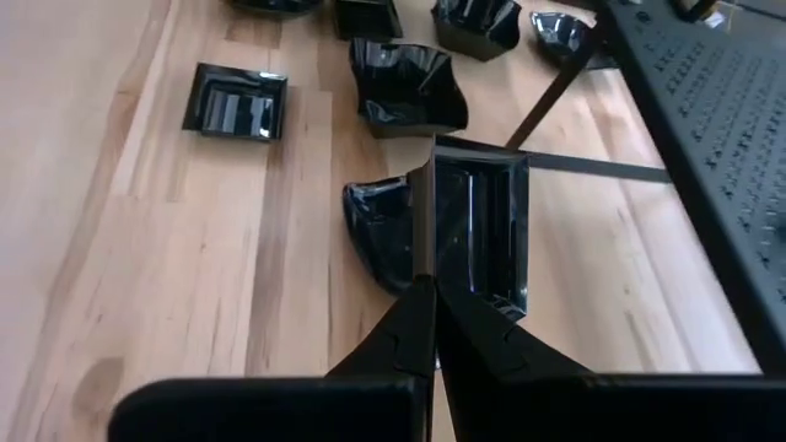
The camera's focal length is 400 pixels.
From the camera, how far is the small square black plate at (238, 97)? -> about 28.4cm
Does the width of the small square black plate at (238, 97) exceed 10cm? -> no
